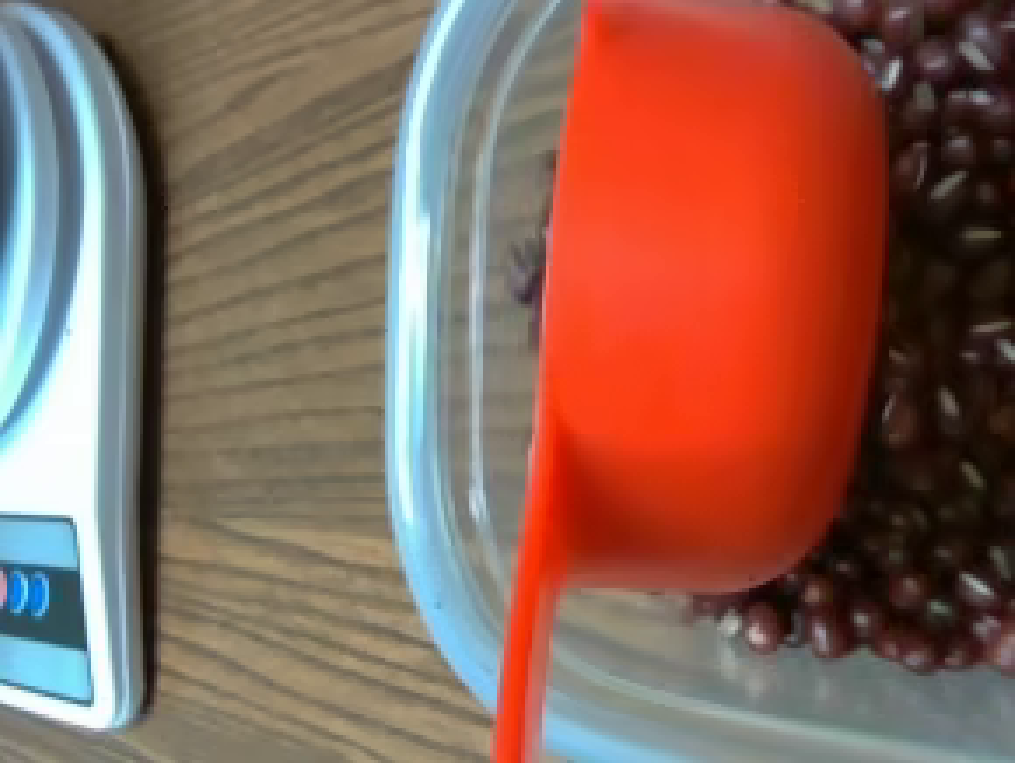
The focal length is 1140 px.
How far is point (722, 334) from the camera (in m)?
0.102
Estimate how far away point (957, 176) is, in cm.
14.9
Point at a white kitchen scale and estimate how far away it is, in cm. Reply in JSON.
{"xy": [12, 456], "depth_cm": 34.1}
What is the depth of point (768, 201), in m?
0.102
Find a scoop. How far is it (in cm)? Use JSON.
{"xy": [719, 183], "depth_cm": 10.2}
